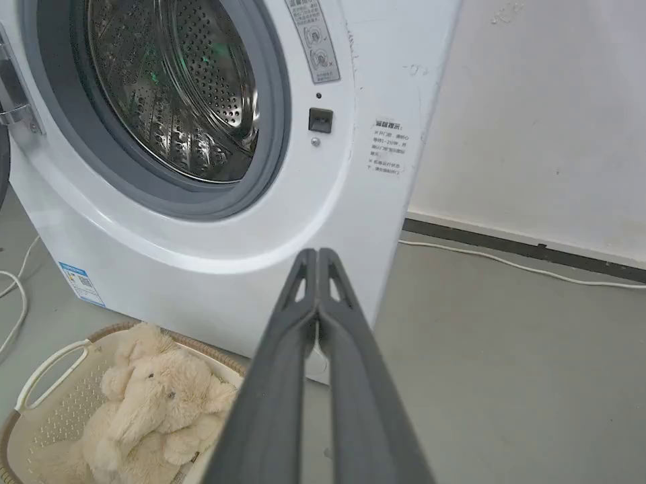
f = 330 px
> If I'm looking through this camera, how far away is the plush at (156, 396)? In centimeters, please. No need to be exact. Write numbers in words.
Forty-one centimetres
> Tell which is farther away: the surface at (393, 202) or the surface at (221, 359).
The surface at (221, 359)
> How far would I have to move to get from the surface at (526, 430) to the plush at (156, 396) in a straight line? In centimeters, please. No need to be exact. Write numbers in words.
Sixty centimetres
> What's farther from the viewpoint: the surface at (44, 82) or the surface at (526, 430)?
The surface at (526, 430)
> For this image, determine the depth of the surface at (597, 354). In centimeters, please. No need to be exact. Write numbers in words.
Seventy centimetres
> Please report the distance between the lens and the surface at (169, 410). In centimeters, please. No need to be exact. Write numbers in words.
Forty-two centimetres
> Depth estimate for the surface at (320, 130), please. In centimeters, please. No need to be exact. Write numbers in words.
Thirty-two centimetres
